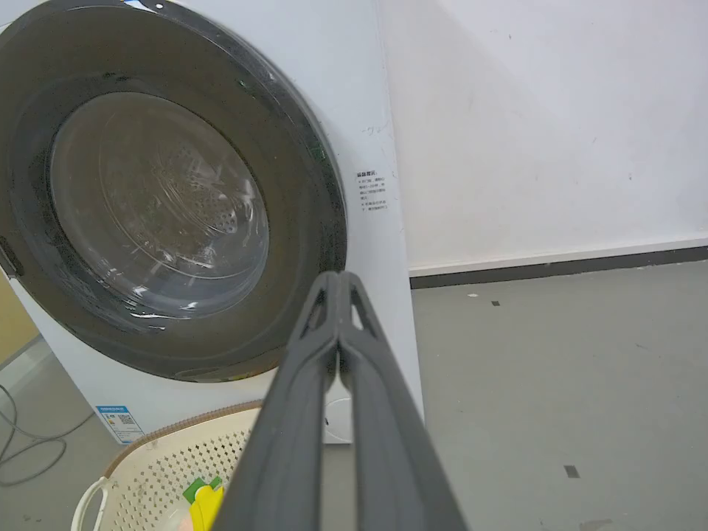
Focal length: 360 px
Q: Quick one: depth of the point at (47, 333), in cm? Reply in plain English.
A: The point at (47, 333) sits about 56.7 centimetres away.
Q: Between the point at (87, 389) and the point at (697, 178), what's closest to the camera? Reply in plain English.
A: It looks like the point at (87, 389) is nearer.
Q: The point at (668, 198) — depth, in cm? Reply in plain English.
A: 91.0 centimetres, roughly.
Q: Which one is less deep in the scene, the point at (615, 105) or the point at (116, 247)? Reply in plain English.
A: The point at (116, 247) sits closer.
